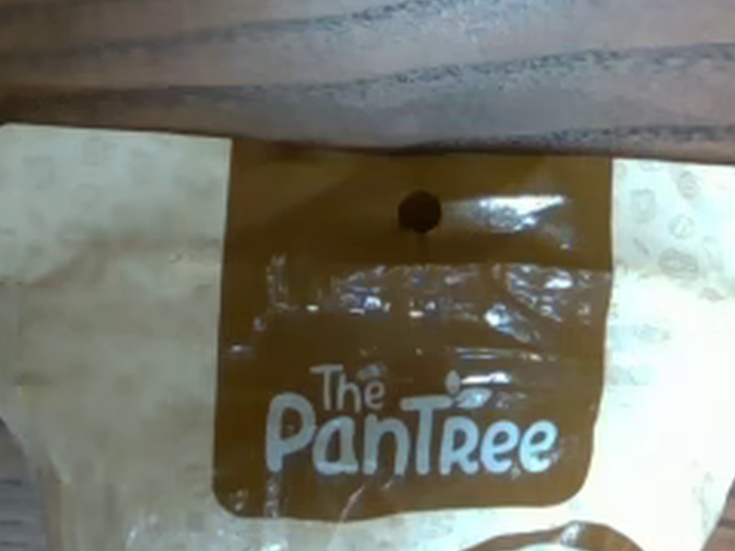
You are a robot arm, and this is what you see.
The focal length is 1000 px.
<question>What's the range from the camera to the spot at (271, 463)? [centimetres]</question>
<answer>17.2 centimetres or so.</answer>
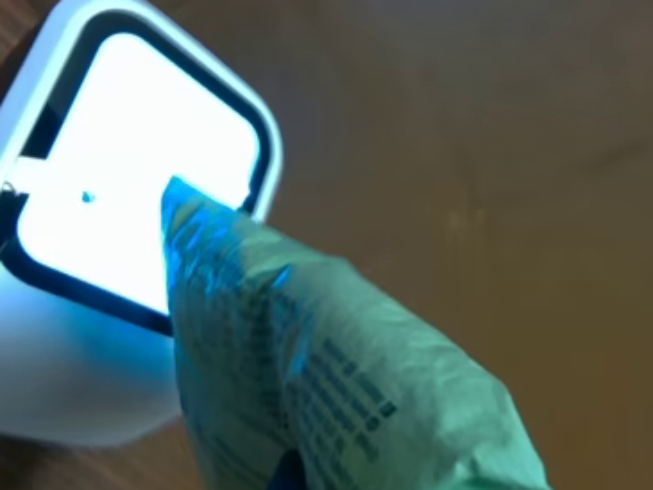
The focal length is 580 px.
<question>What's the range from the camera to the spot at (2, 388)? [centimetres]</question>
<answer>16.4 centimetres or so.</answer>
